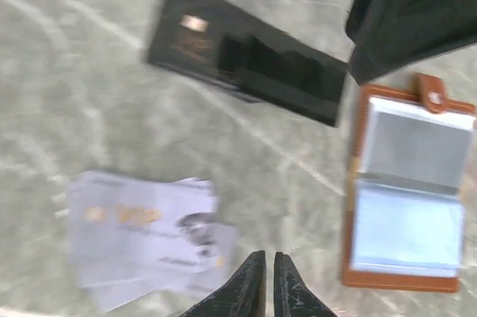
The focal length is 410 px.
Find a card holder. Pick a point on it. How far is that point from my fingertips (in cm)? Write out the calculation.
Where the fingertips would meet: at (270, 261), depth ~ 14.9 cm
Card holder: at (412, 140), depth ~ 32.1 cm
Ahead = object depth - fingertip depth = 32.1 - 14.9 = 17.2 cm
Right of the fingertips ~ 10.5 cm
Down from the fingertips ~ -7.5 cm
Distance = sqrt(ahead**2 + right**2 + down**2) = sqrt(17.2**2 + 10.5**2 + (-7.5)**2) = 21.5 cm
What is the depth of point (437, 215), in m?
0.328
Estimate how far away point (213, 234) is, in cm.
29.0
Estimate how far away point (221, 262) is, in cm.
29.2
